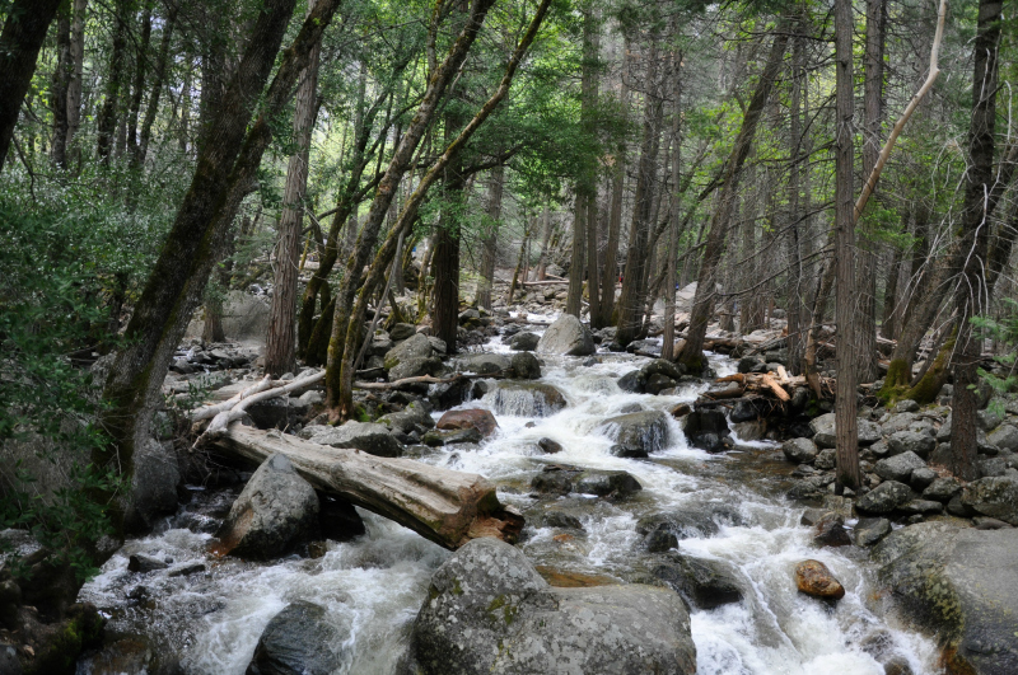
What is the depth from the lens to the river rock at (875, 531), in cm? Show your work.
Edge pixels: (853, 530), (891, 530)
Physical size across the view ≈ 38.3 cm
Size in pixels = 891 − 853 = 38 px
Focal length ≈ 660 px
Depth = focal length × physical size ÷ size in pixels = 660 × 38.3 ÷ 38 = 665.2 cm
